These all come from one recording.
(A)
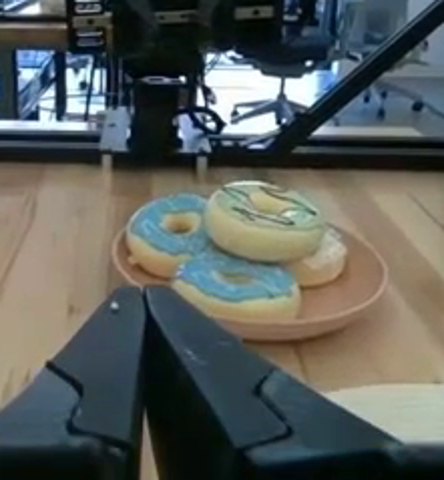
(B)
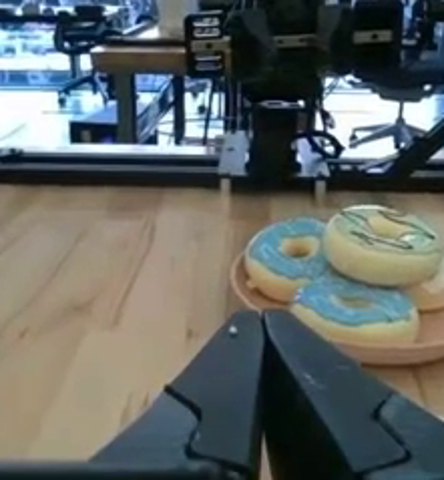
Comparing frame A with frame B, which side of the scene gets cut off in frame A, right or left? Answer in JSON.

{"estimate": "left"}

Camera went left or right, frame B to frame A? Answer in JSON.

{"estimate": "right"}

